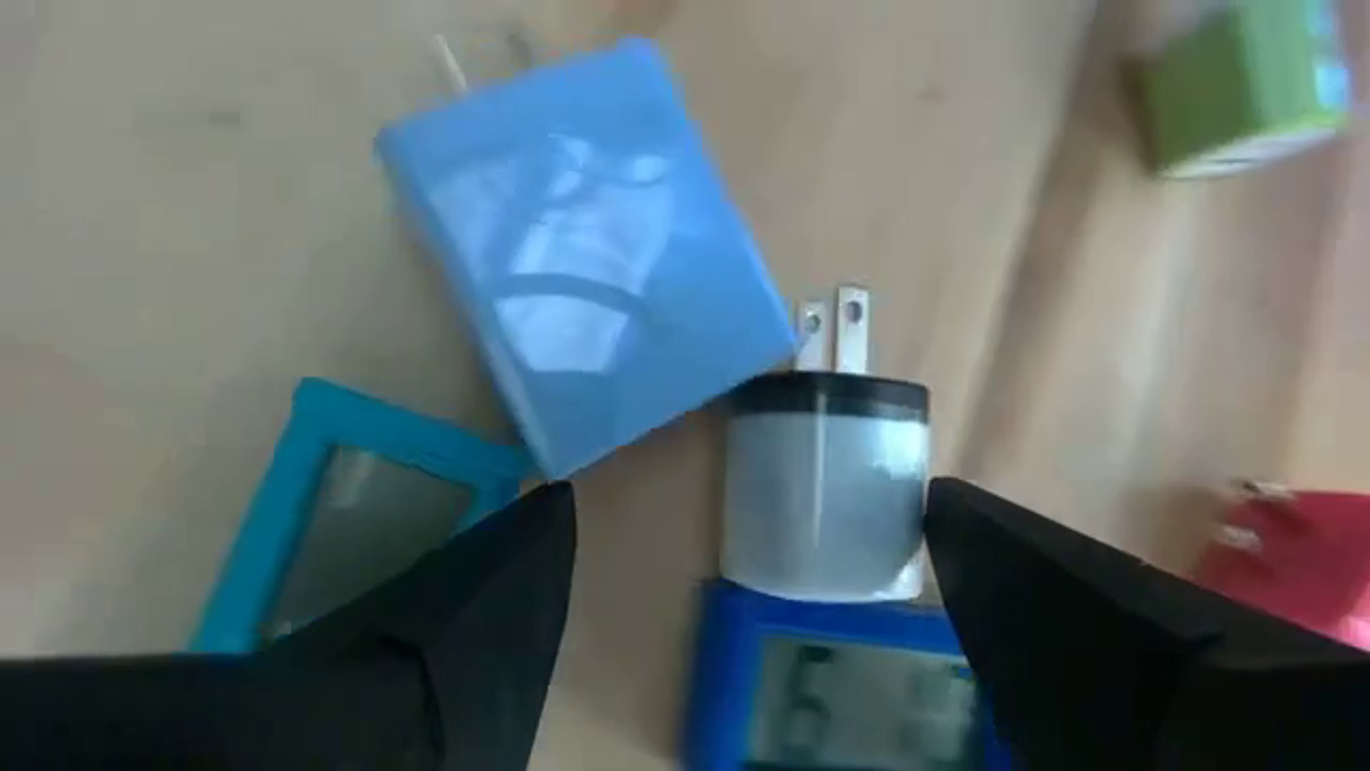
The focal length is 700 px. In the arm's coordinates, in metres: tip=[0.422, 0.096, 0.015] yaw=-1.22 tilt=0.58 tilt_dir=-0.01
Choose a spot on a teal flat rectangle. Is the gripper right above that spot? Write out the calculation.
Teal flat rectangle: pixel (322, 534)
Where the gripper would land: (764, 502)
Offset right in the picture ≈ -0.067 m
Offset up in the picture ≈ -0.004 m
Picture right, in the arm's axes = (cos(yaw), sin(yaw)) = (cos(-1.22), sin(-1.22)) = (0.344, -0.939)
Picture up, in the arm's axes = (-sin(yaw), cos(yaw)) = (0.939, 0.344)
Move = offset right * picture right + offset up * picture up = -0.067 * (0.344, -0.939) + (-0.004) * (0.939, 0.344) = (-0.027, 0.062) m
New position = tip + move = (0.422, 0.096) + (-0.027, 0.062) = (0.395, 0.158) m
Length of the move = sqrt((-0.027)^2 + 0.062^2) = 0.068 m
Lined up (within 0.02 m)? 0.068 >= 0.02, so no
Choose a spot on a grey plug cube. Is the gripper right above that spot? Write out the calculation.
Grey plug cube: pixel (825, 482)
Where the gripper would land: (764, 502)
Offset right in the picture ≈ 0.008 m
Offset up in the picture ≈ 0.004 m
Picture right, in the arm's axes = (cos(yaw), sin(yaw)) = (cos(-1.22), sin(-1.22)) = (0.344, -0.939)
Picture up, in the arm's axes = (-sin(yaw), cos(yaw)) = (0.939, 0.344)
Move = offset right * picture right + offset up * picture up = 0.008 * (0.344, -0.939) + 0.004 * (0.939, 0.344) = (0.007, -0.006) m
New position = tip + move = (0.422, 0.096) + (0.007, -0.006) = (0.429, 0.090) m
Length of the move = sqrt(0.007^2 + (-0.006)^2) = 0.009 m
Lined up (within 0.02 m)? 0.009 < 0.02, so yes
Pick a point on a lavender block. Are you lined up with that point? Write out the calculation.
Lavender block: pixel (589, 236)
Where the gripper would land: (764, 502)
Offset right in the picture ≈ -0.029 m
Offset up in the picture ≈ 0.039 m
Picture right, in the arm's axes = (cos(yaw), sin(yaw)) = (cos(-1.22), sin(-1.22)) = (0.344, -0.939)
Picture up, in the arm's axes = (-sin(yaw), cos(yaw)) = (0.939, 0.344)
Move = offset right * picture right + offset up * picture up = -0.029 * (0.344, -0.939) + 0.039 * (0.939, 0.344) = (0.027, 0.041) m
New position = tip + move = (0.422, 0.096) + (0.027, 0.041) = (0.449, 0.137) m
Length of the move = sqrt(0.027^2 + 0.041^2) = 0.049 m
Lined up (within 0.02 m)? 0.049 >= 0.02, so no
